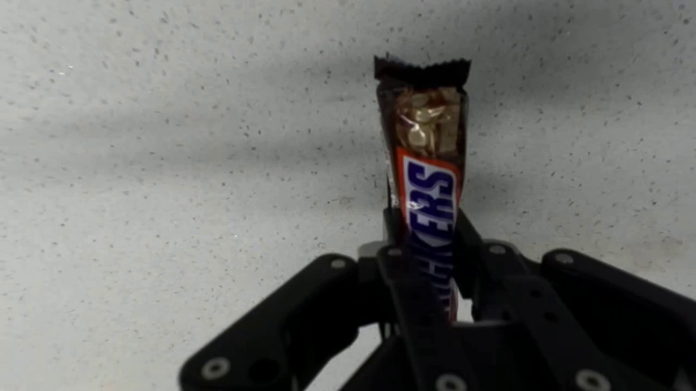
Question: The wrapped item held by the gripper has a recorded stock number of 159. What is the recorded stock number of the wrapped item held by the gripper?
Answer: 159

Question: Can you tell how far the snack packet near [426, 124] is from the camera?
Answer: I'd estimate 13.6 centimetres.

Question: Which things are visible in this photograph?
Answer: A Snickers bar, a black robotic gripper and a speckled light-coloured surface are visible.

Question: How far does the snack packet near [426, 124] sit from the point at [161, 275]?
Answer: Roughly 25.5 centimetres.

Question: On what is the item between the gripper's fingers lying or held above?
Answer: A pale speckled surface

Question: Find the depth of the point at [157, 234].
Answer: It's roughly 28.3 centimetres from the lens.

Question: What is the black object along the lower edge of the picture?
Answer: A robotic gripper

